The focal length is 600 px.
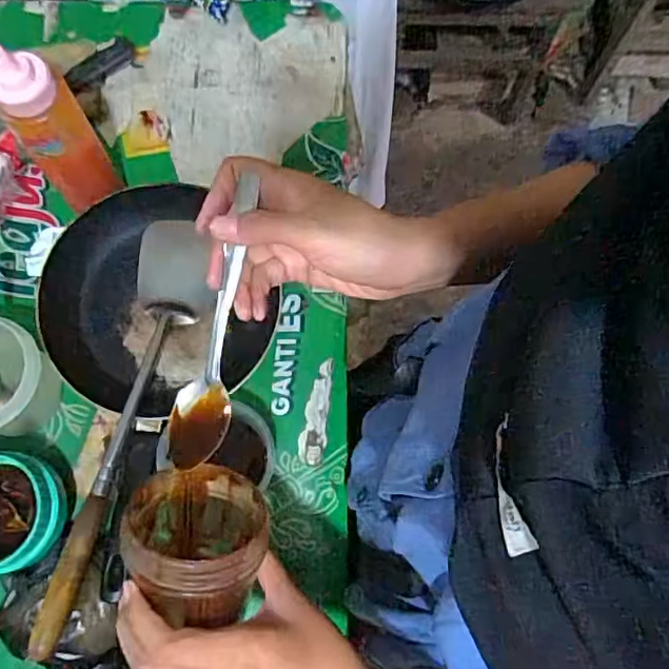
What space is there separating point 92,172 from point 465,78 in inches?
51.35

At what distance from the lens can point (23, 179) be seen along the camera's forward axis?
659mm

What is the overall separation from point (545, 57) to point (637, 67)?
25.2 centimetres

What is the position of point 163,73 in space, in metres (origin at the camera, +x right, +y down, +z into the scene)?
(-0.202, -0.303, 0.709)

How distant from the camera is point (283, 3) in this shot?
741 millimetres

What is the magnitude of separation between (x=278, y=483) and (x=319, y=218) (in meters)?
0.311

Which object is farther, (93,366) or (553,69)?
(553,69)

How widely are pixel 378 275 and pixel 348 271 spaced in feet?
0.068

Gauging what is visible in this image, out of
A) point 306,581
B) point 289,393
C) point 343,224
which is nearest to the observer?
point 343,224

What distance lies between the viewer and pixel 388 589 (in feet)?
1.456

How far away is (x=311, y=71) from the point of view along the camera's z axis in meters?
0.714

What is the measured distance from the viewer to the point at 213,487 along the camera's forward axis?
1.301 feet

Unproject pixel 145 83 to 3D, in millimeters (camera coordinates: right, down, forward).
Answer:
(-220, -288, 699)

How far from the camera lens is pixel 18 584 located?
49.9cm

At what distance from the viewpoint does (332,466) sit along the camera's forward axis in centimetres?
57.9

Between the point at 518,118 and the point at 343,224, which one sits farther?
the point at 518,118

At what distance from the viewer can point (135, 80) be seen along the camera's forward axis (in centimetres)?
69.5

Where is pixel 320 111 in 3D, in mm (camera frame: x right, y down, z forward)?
(-18, -252, 694)

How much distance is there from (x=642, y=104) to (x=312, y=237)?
5.608ft

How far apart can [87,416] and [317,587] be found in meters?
0.282

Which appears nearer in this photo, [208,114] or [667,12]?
[208,114]

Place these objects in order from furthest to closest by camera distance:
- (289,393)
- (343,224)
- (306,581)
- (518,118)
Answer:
(518,118)
(289,393)
(306,581)
(343,224)

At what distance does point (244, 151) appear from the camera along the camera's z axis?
2.252 feet
